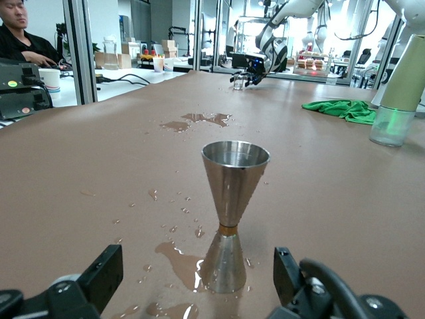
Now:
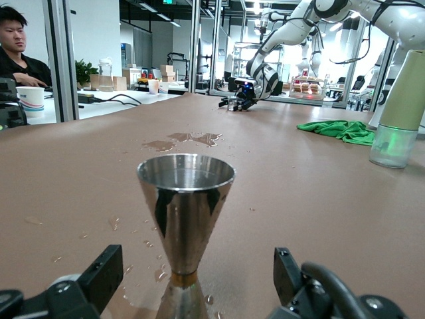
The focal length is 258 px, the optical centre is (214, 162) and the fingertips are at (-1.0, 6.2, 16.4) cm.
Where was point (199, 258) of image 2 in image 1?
[241, 215]
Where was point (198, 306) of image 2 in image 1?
[237, 250]
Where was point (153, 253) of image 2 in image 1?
[190, 217]
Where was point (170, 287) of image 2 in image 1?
[218, 236]
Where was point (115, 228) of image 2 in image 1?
[156, 199]
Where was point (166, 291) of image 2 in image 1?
[214, 240]
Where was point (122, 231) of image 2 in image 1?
[162, 201]
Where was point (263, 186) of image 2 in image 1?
[273, 163]
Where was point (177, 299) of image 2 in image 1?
[223, 244]
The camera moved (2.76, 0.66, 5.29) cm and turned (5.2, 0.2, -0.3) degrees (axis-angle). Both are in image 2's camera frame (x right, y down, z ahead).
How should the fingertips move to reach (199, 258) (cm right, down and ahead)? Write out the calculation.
Same point in image 1: (241, 215)
Lens distortion: small
Corrected for the turn = (241, 215) rotated by (-5.2, -0.2, 0.3) degrees = (240, 240)
Disparity in x = 240 − 199 = 41 px
Pixels from centre = 240 − 214 = 26 px
Depth = (focal length × move right − pixels from centre × move ahead) ÷ disparity = (258 × 2.76 − 26 × 5.29) ÷ 41 = (712.08 − 137.54) ÷ 41 = 574.54 ÷ 41 = 14.0 cm
Right of the camera = (x − centre x) × depth ÷ focal length = (199 − 214) × 14.0 ÷ 258 = -0.8 cm
Down from the camera = (y − centre y) × depth ÷ focal length = (258 − 162) × 14.0 ÷ 258 = 5.2 cm
Offset = (right, down, depth) − fingertips = (-0.8, 5.2, 14.0) − (-1.0, 6.2, 16.4) = (0.2, -1.0, -2.4) cm
Would closing now pinch that exact spot? maybe
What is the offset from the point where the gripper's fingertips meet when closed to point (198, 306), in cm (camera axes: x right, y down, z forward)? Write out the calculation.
Same point in image 1: (237, 250)
Lens distortion: small
Corrected for the turn = (237, 250) rotated by (-5.2, -0.2, 0.3) degrees = (236, 277)
Disparity in x = 236 − 198 = 38 px
Pixels from centre = 236 − 214 = 22 px
Depth = (focal length × move right − pixels from centre × move ahead) ÷ disparity = (258 × 2.76 − 22 × 5.29) ÷ 38 = (712.08 − 116.38) ÷ 38 = 595.7 ÷ 38 = 15.7 cm
Right of the camera = (x − centre x) × depth ÷ focal length = (198 − 214) × 15.7 ÷ 258 = -1.0 cm
Down from the camera = (y − centre y) × depth ÷ focal length = (306 − 162) × 15.7 ÷ 258 = 8.8 cm
Offset = (right, down, depth) − fingertips = (-1.0, 8.8, 15.7) − (-1.0, 6.2, 16.4) = (0.0, 2.6, -0.7) cm
Would closing now pinch that exact spot? no
